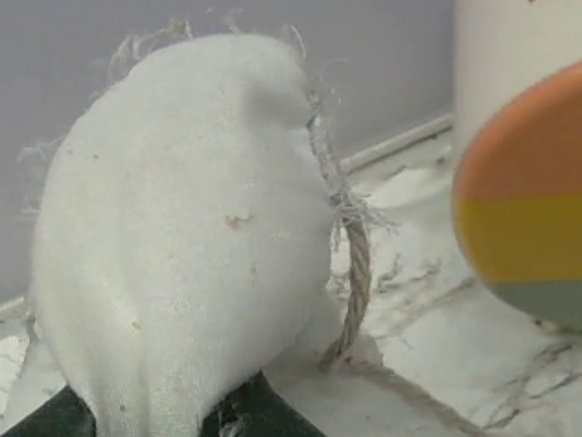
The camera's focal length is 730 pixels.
please estimate depth for point (131,377) About 10.0 centimetres.
Tell me how far into the scene point (577,432) sits, measured from the camera. About 46.0 centimetres.
nearer the camera? point (571,266) or point (444,157) Point (571,266).
What distance separates point (124,305) from the camera? About 10.4 centimetres.
